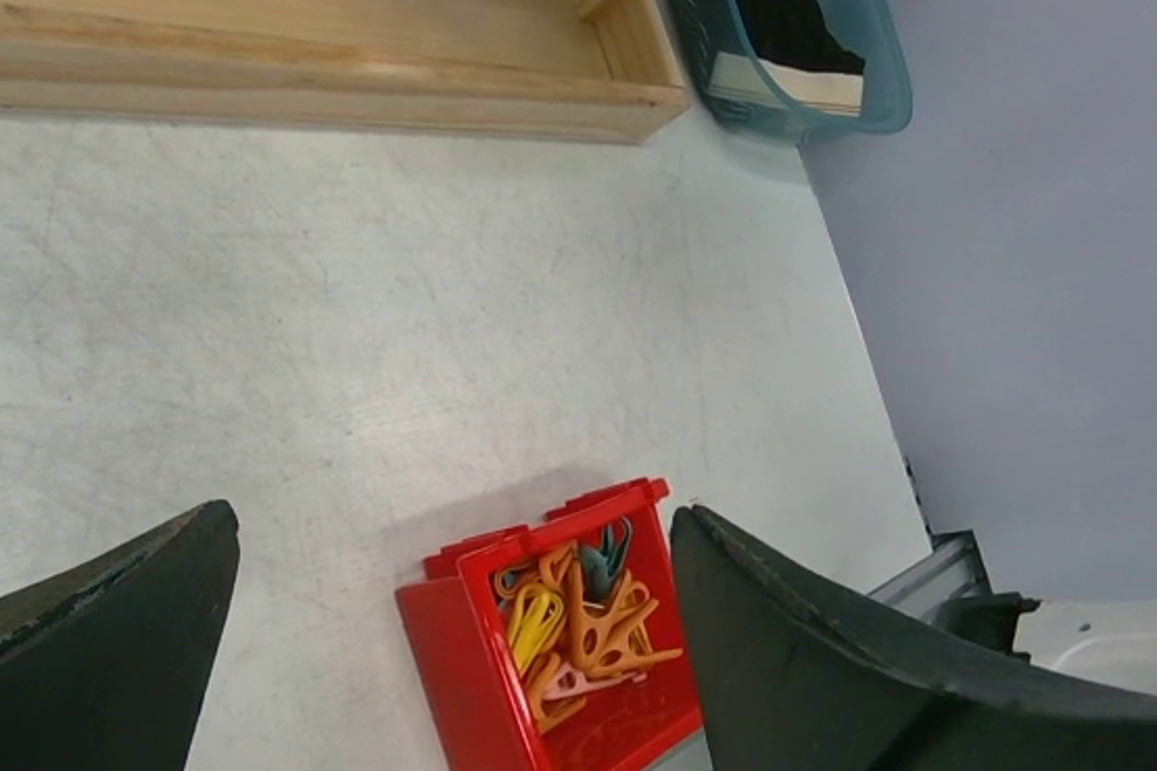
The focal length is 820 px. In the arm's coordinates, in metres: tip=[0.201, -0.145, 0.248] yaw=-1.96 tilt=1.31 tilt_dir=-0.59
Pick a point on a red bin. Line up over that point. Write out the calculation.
Red bin: at (496, 749)
Where the gripper would land: (115, 628)
Offset right in the image: about 0.155 m
Offset up in the image: about -0.043 m
Image right, in the arm's axes = (cos(yaw), sin(yaw)) = (cos(-1.96), sin(-1.96)) = (-0.379, -0.925)
Image up, in the arm's axes = (-sin(yaw), cos(yaw)) = (0.925, -0.379)
Move = offset right * image right + offset up * image up = 0.155 * (-0.379, -0.925) + (-0.043) * (0.925, -0.379) = (-0.099, -0.127) m
Target = tip + move = (0.201, -0.145) + (-0.099, -0.127) = (0.102, -0.272) m
Distance to move = sqrt((-0.099)^2 + (-0.127)^2) = 0.161 m
Lined up before moving (within 0.02 m)? 0.161 >= 0.02, so no
